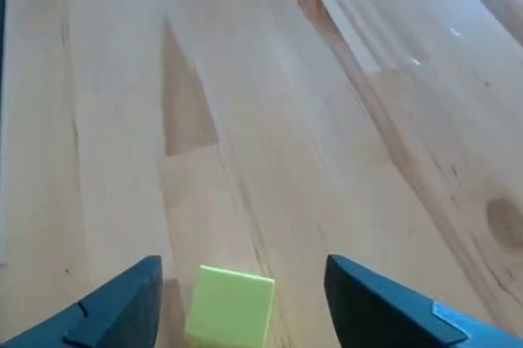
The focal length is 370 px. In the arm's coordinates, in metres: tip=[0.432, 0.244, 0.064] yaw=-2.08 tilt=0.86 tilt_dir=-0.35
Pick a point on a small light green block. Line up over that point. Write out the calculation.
Small light green block: at (226, 325)
Spot straight below the gripper: (257, 298)
Gap right in the image ≈ -0.012 m
Gap up in the image ≈ -0.009 m
Image right, in the arm's axes = (cos(yaw), sin(yaw)) = (cos(-2.08), sin(-2.08)) = (-0.487, -0.873)
Image up, in the arm's axes = (-sin(yaw), cos(yaw)) = (0.873, -0.487)
Move = gap right · image right + gap up · image up = -0.012 · (-0.487, -0.873) + (-0.009) · (0.873, -0.487) = (-0.002, 0.015) m
Goal = tip + move = (0.432, 0.244) + (-0.002, 0.015) = (0.430, 0.259) m
Length of the move = √((-0.002)² + 0.015²) = 0.015 m
Lined up before the move (within 0.02 m)? 0.015 < 0.02, so yes
